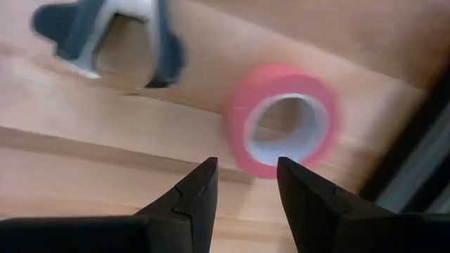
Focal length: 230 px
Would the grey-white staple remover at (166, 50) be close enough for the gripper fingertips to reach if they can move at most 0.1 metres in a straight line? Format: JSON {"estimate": true}
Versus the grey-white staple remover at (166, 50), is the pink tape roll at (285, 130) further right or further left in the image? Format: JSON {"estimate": "right"}
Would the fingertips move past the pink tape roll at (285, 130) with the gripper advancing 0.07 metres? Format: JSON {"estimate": true}
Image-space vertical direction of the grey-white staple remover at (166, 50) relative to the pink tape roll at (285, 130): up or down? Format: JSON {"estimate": "up"}
